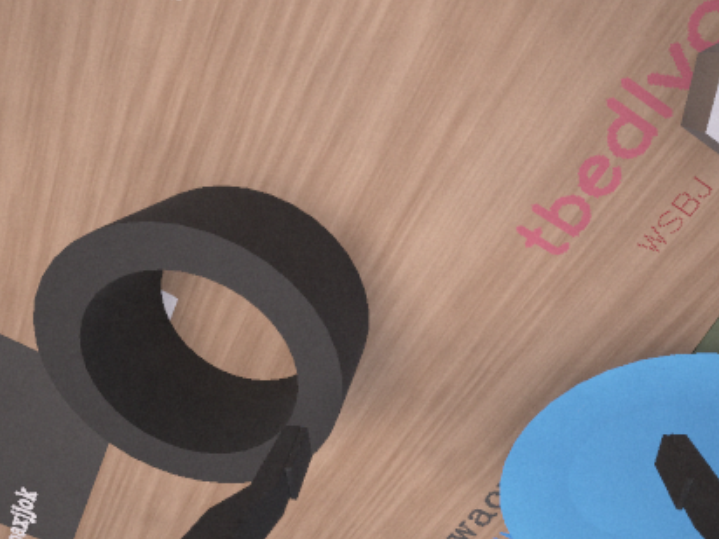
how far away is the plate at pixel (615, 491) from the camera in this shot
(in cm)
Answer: The camera is 21.1 cm from the plate at pixel (615, 491).
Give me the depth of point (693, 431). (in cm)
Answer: That's 19.0 cm.
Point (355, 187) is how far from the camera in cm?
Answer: The camera is 18.8 cm from point (355, 187).
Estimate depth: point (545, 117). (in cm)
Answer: Its depth is about 16.3 cm.
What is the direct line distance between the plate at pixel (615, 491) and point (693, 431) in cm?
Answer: Just about 4.9 cm.
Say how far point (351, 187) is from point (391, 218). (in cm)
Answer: Approximately 1.9 cm.
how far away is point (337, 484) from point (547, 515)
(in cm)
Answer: Estimated: 10.9 cm.
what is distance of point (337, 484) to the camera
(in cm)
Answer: That's 25.1 cm.
